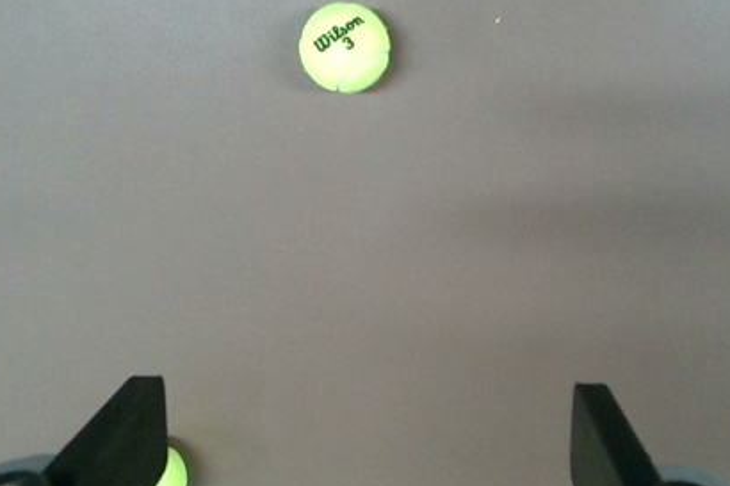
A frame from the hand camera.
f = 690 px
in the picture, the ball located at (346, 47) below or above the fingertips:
above
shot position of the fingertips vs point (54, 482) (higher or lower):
higher
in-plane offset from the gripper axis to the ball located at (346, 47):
left by 4 cm, up by 11 cm
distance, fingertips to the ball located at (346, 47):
37 cm
